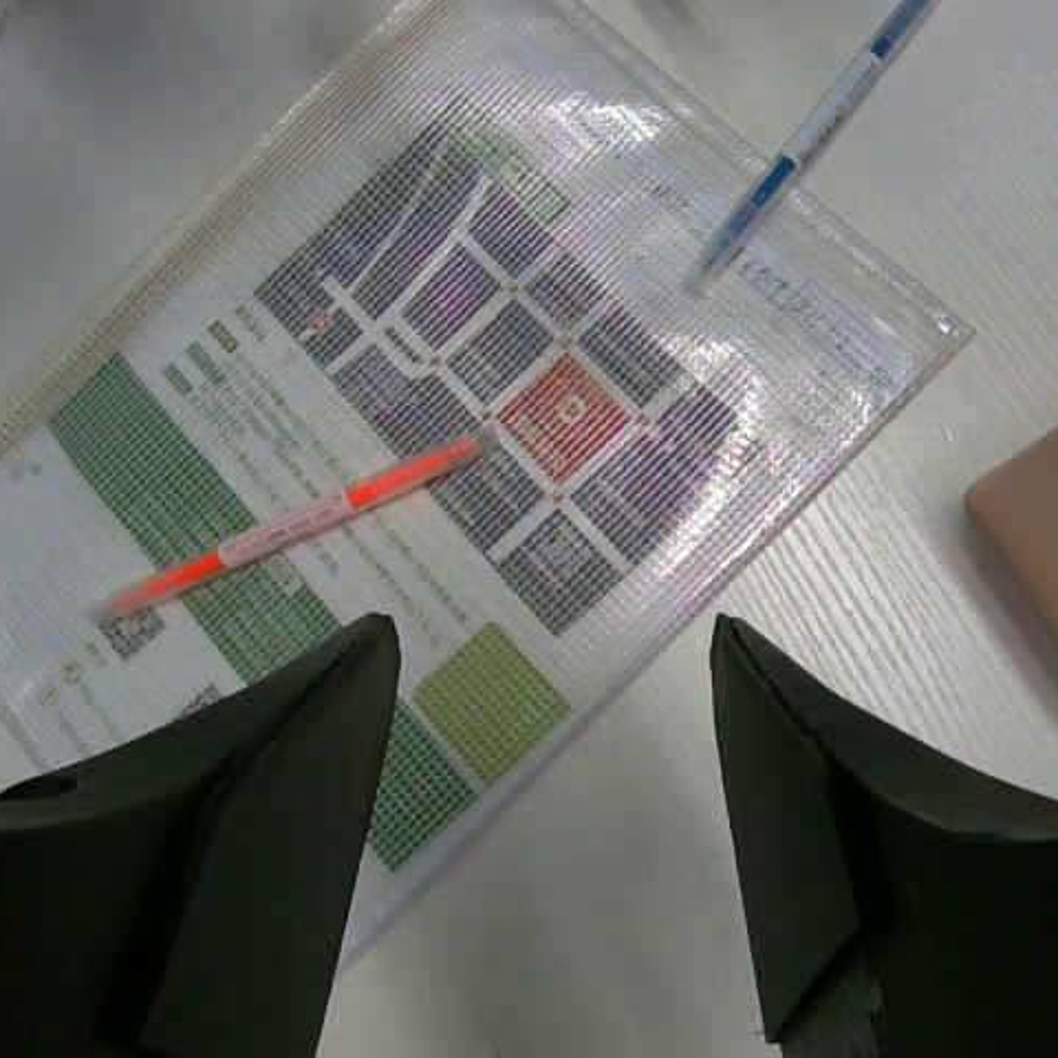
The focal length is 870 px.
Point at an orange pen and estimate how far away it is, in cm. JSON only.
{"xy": [303, 530], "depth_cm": 29.0}
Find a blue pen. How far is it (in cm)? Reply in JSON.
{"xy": [821, 133], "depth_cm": 29.1}
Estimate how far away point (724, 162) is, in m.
0.30
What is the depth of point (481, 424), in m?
0.30
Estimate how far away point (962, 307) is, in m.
0.28
